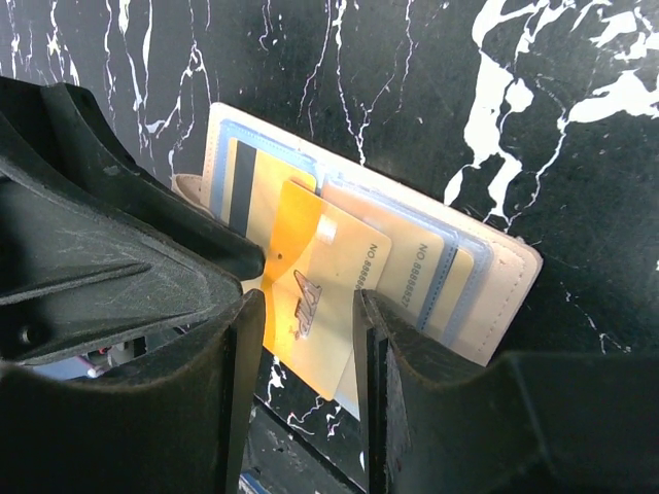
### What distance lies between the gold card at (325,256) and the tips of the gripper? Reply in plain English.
Straight-line range from the fingertips to the gold card at (325,256): 2.2 centimeters.

